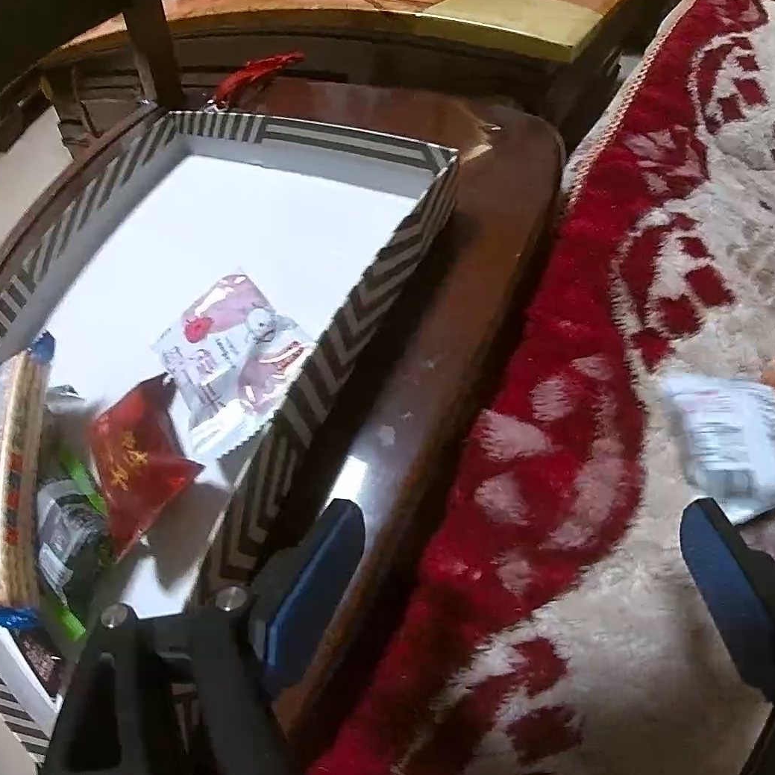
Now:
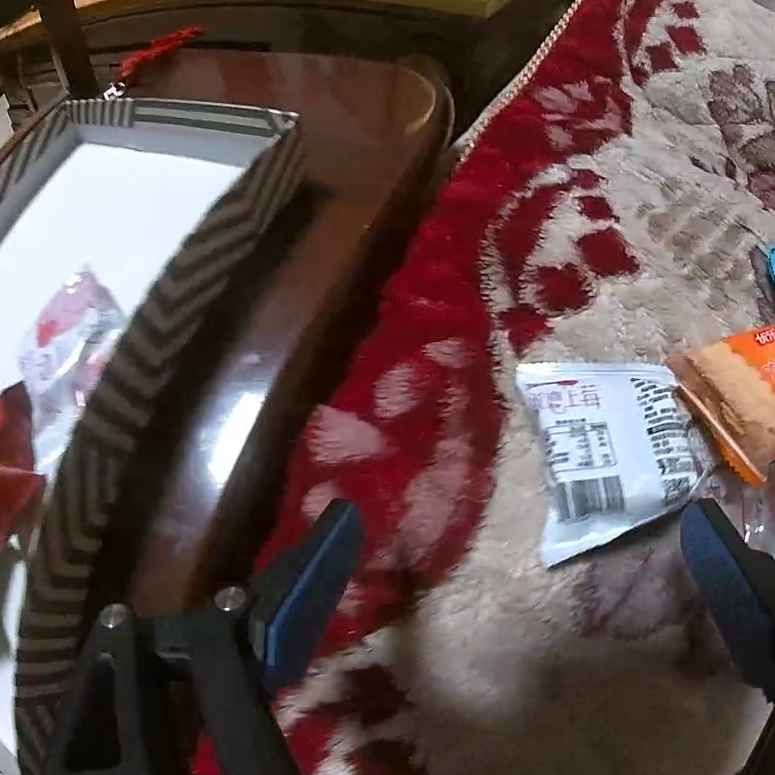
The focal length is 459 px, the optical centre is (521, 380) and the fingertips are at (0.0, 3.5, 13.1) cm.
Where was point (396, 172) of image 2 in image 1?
[533, 209]
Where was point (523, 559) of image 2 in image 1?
[671, 533]
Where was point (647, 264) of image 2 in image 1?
[740, 296]
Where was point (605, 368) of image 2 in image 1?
[725, 383]
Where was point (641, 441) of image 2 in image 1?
[763, 443]
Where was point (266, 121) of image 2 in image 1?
[422, 152]
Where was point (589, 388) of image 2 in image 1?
[724, 398]
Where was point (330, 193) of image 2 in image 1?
[475, 224]
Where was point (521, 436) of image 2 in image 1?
[659, 436]
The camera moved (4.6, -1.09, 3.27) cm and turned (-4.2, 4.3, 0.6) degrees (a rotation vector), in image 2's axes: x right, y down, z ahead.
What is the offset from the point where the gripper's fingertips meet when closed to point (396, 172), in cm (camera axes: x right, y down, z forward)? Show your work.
In image 1: (533, 209)
Lens distortion: too large to triangulate
Estimated depth ≈ 19.3 cm
Right of the camera ≈ -5.8 cm
Down from the camera ≈ -9.7 cm
From the fingertips = (right, down, depth) - fingertips = (-5.8, -9.7, 19.3) - (0.0, 3.5, 13.1) = (-5.8, -13.2, 6.2) cm
Would the fingertips close on that exact spot? no
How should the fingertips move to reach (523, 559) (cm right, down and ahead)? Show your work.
In image 1: (671, 533)
Lens distortion: too large to triangulate
Estimated depth ≈ 14.4 cm
Right of the camera ≈ 0.1 cm
Down from the camera ≈ 5.9 cm
From the fingertips = (right, down, depth) - fingertips = (0.1, 5.9, 14.4) - (0.0, 3.5, 13.1) = (0.1, 2.4, 1.3) cm
Would the fingertips close on that exact spot? no
